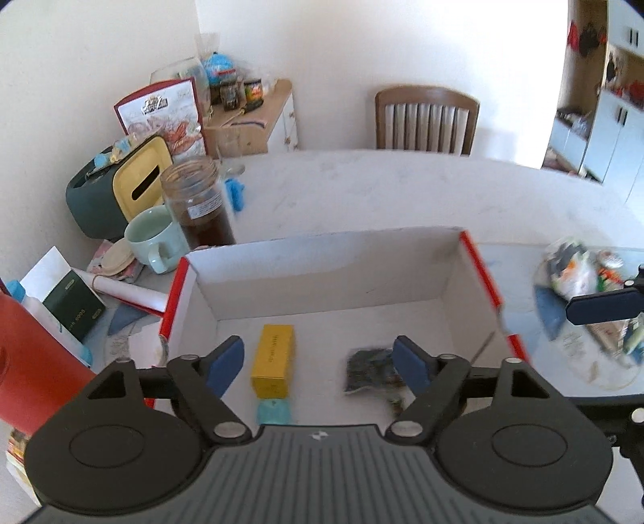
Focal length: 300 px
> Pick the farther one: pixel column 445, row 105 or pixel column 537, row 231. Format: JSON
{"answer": "pixel column 445, row 105"}
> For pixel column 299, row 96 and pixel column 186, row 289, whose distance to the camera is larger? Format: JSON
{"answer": "pixel column 299, row 96"}
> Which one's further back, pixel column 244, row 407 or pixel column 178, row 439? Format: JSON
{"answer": "pixel column 244, row 407"}
